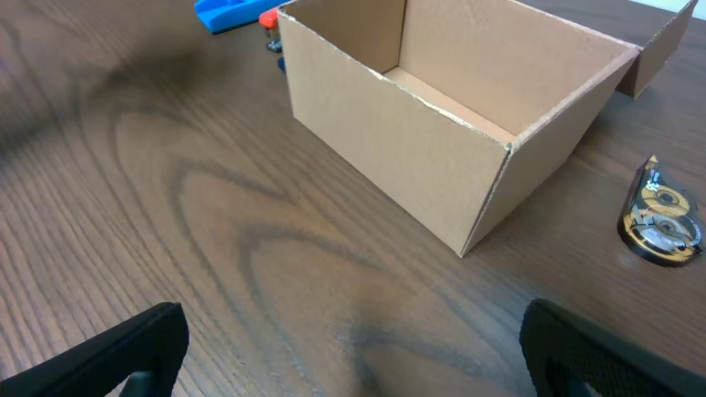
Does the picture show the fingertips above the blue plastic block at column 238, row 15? No.
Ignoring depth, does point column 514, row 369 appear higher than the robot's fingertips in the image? No.
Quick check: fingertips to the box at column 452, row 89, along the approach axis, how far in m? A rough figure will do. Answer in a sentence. I'd say 0.26 m.
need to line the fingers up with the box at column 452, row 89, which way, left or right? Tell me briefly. Hmm, right.
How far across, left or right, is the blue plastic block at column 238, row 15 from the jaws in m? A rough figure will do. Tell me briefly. Maybe 0.13 m to the left.
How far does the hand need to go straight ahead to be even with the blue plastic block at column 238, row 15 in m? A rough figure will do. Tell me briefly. Approximately 0.40 m.
